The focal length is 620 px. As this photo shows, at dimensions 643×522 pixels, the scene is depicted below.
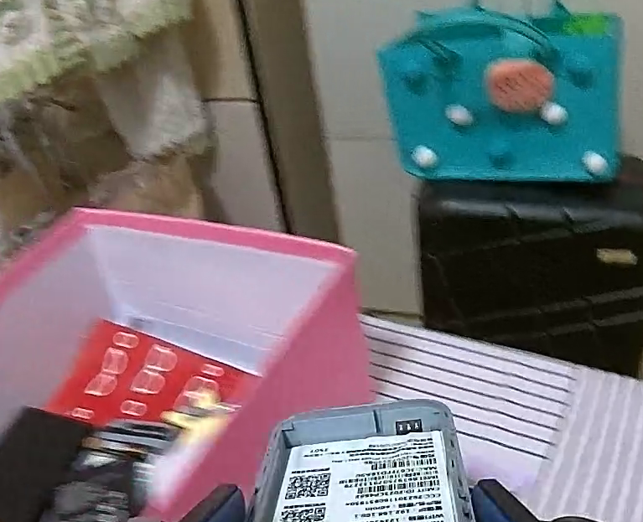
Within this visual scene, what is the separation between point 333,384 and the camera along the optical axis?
0.306 m

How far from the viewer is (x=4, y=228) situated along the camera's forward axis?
0.987 m

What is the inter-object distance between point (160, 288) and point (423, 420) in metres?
0.280

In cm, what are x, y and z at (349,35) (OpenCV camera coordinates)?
(4.1, -36.6, 96.5)

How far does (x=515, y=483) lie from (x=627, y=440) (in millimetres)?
73

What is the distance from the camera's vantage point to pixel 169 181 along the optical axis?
3.921 feet

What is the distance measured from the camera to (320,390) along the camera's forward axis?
29.3 cm

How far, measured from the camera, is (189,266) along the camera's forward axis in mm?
369

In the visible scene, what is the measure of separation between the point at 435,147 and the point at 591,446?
0.580 meters

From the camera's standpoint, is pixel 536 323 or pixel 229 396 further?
pixel 536 323

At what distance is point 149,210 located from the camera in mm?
1165

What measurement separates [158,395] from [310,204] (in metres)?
1.030

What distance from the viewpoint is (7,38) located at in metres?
0.840

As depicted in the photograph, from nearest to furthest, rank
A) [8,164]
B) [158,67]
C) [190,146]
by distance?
1. [158,67]
2. [190,146]
3. [8,164]

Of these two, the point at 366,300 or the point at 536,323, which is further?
the point at 366,300

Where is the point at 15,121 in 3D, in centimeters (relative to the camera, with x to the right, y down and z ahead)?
(-75.7, -37.0, 140.4)

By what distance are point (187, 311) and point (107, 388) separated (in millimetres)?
75

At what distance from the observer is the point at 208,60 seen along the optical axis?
3.988 feet

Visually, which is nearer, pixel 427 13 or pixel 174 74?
pixel 427 13

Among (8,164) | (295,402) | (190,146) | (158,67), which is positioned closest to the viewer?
(295,402)

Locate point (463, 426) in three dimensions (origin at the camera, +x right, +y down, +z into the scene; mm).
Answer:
(80, 93, 340)

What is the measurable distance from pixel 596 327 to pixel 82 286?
70.7cm

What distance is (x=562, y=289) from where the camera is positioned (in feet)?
2.689
